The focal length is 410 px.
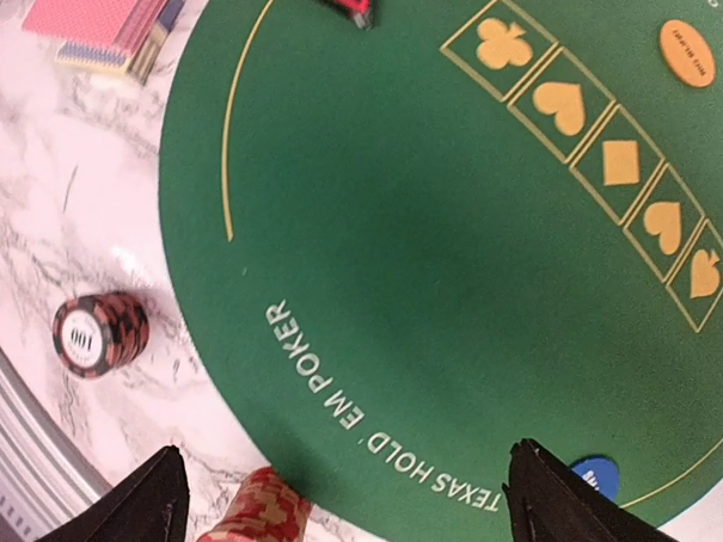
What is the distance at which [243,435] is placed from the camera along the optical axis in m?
0.198

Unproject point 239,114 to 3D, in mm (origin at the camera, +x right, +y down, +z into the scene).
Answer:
(-61, -79, 192)

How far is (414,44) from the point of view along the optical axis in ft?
0.623

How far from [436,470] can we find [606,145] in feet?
0.641

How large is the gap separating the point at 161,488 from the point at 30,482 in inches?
9.87

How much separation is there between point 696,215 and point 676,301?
54 mm

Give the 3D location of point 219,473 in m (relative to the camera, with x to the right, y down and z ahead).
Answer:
(-0.077, 0.111, 0.198)

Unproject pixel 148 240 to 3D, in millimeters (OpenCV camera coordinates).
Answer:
(-111, -16, 195)

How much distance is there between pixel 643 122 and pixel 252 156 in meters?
0.219

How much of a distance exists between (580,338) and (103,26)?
296 mm

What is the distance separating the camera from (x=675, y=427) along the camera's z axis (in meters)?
0.194

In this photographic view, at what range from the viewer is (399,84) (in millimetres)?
191

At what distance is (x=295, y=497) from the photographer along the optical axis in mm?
184

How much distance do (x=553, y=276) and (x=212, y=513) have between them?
0.228 metres

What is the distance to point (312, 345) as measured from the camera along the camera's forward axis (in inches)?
7.63

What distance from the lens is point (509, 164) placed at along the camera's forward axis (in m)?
0.191

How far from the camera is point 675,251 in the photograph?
0.628ft

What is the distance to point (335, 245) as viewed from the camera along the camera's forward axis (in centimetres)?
19.3
